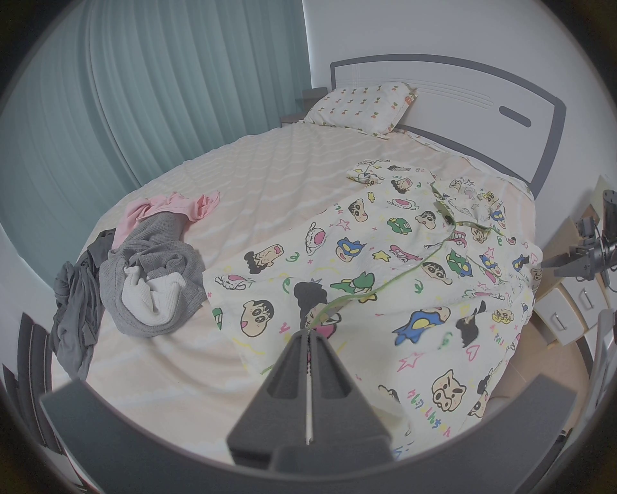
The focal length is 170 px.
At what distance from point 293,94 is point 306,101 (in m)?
0.149

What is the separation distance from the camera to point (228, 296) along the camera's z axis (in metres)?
0.196

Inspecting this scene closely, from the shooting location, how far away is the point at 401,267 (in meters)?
0.207

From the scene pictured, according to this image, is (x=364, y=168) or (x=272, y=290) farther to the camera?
(x=364, y=168)

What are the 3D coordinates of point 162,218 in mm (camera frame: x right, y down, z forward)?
(-294, -57, 271)

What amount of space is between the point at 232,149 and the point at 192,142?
51.1 centimetres

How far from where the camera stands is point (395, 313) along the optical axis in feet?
0.515

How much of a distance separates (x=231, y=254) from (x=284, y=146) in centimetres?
57.5

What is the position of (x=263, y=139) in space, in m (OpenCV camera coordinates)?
(-0.235, -0.584, 0.794)

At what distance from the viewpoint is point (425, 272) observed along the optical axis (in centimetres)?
19.9

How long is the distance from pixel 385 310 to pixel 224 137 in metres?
1.448

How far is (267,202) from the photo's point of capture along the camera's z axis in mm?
356

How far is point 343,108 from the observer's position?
77.3cm

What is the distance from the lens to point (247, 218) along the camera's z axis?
325 millimetres

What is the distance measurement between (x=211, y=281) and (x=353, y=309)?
19.1 cm

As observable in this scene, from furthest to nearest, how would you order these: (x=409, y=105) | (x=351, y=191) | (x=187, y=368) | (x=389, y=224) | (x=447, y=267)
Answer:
(x=409, y=105) > (x=351, y=191) > (x=389, y=224) > (x=447, y=267) > (x=187, y=368)

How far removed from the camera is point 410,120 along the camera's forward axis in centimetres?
68.7

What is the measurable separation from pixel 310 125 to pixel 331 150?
0.544 metres

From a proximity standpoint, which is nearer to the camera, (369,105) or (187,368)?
(187,368)

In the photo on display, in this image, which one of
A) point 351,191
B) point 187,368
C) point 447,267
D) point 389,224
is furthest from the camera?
point 351,191

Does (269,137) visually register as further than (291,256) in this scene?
Yes

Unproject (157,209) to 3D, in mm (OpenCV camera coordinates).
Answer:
(-323, -81, 281)

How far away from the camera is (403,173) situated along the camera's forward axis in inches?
14.05
